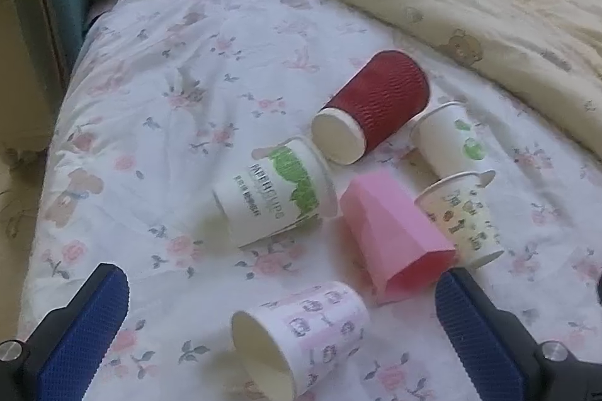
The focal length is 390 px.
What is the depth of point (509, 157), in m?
0.417
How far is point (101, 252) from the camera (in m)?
0.275
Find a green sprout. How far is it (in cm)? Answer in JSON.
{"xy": [452, 145], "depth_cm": 35.1}
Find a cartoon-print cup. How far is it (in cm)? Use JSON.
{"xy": [461, 217], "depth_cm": 28.1}
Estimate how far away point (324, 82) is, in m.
0.476
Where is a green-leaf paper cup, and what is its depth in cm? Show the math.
Pixel: (272, 192)
Edges: (221, 209), (328, 171)
Span in pixels = √((328 − 221)² + (209 − 171)²) = 114 px
Physical span ≈ 8.4 cm
Depth = focal length × physical span ÷ span in pixels = 390 × 8.4 ÷ 114 = 28.7 cm
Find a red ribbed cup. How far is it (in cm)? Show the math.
Pixel: (373, 107)
Edges: (345, 85), (394, 134)
Span in pixels = √((394 − 345)² + (134 − 85)²) = 69 px
Physical span ≈ 7.2 cm
Depth = focal length × physical span ÷ span in pixels = 390 × 7.2 ÷ 69 = 40.7 cm
